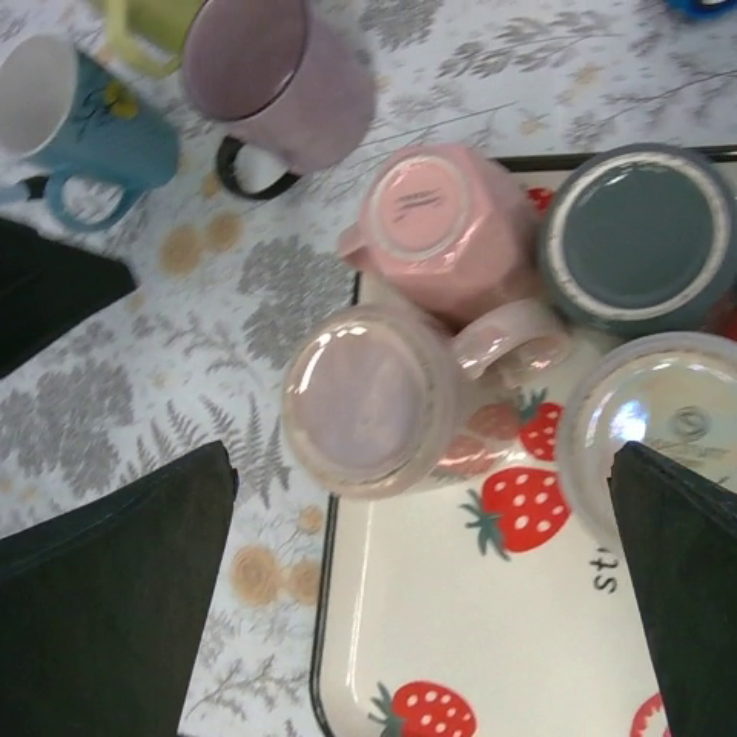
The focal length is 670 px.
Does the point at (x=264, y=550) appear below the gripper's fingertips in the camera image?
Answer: Yes.
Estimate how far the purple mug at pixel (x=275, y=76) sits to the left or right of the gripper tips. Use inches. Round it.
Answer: It's 3 in to the left.
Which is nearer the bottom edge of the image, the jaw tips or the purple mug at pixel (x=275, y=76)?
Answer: The jaw tips are nearer the bottom of the image than the purple mug at pixel (x=275, y=76).
